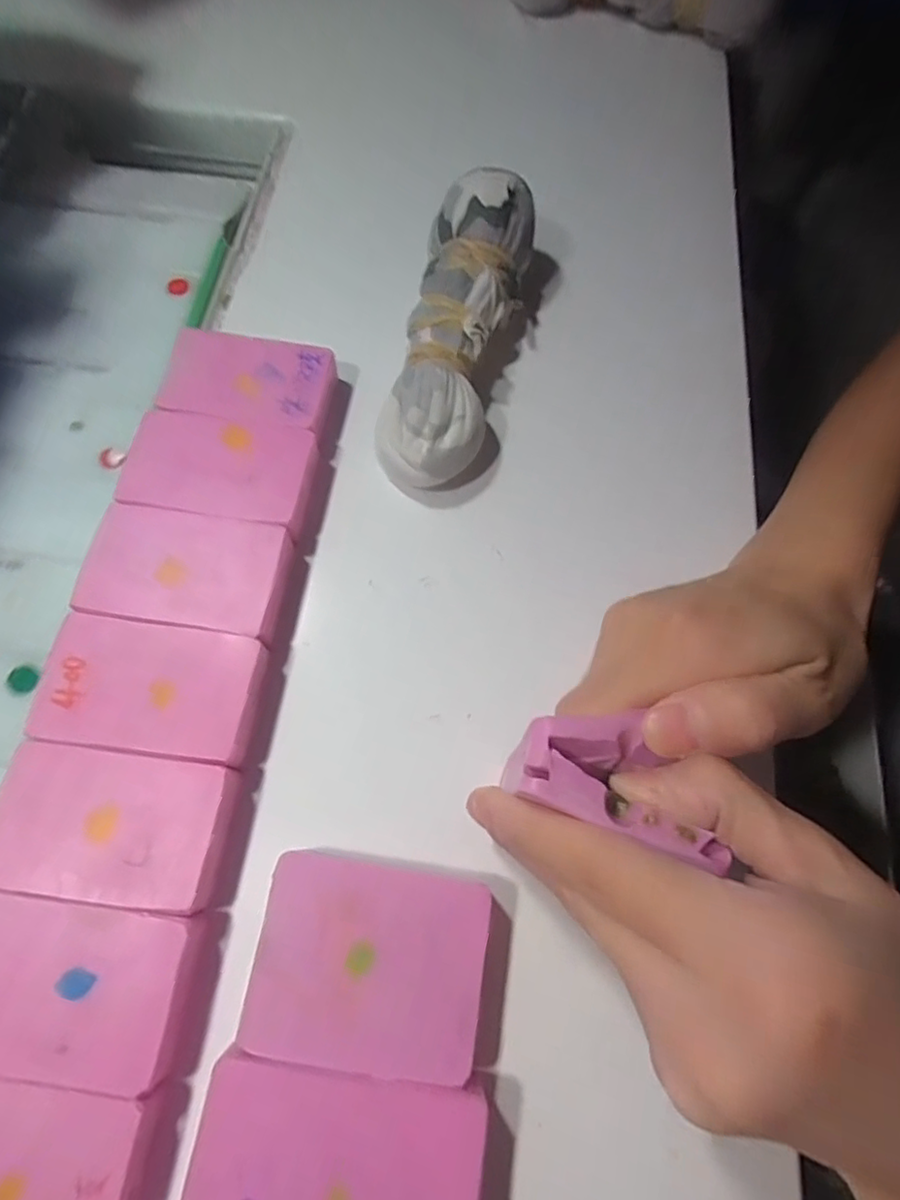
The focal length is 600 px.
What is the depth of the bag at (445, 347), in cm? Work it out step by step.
Opposite edges: (503, 169), (414, 490)
Physical span ≈ 14.7 cm
Apparent span = √((503 − 414)² + (490 − 169)²) = 333 px
Depth = focal length × physical span ÷ apparent span = 600 × 14.7 ÷ 333 = 26.5 cm
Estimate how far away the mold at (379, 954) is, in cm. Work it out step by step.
Opposite edges: (255, 952), (482, 994)
Physical span ≈ 7.3 cm
Apparent span = √((482 − 255)² + (994 − 952)²) = 231 px
Depth = focal length × physical span ÷ apparent span = 600 × 7.3 ÷ 231 = 19.0 cm
